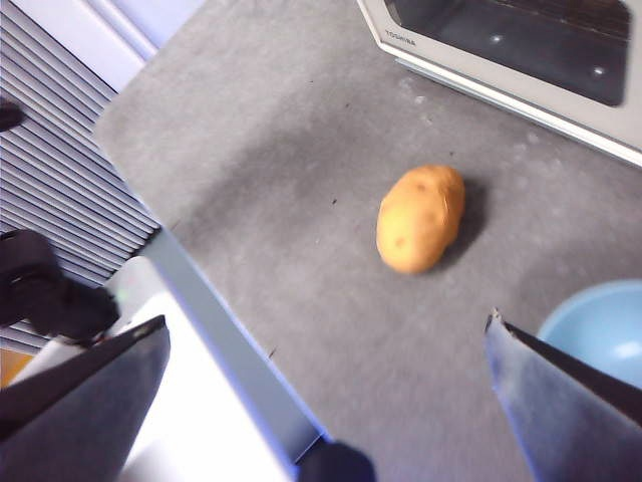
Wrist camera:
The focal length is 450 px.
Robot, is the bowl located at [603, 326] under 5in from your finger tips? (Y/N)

N

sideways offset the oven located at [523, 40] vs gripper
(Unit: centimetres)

13.7cm right, approximately.

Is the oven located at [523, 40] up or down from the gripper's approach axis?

The gripper should go up.

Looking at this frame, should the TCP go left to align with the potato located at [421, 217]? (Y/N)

N

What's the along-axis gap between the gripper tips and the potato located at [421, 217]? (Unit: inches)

Approximately 8.6in.

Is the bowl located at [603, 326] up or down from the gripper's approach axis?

Move down.

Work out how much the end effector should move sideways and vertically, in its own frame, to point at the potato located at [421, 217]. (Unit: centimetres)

It's 7.3cm right and 3.9cm down.

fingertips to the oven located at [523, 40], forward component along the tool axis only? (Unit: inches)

Around 9.2in forward.

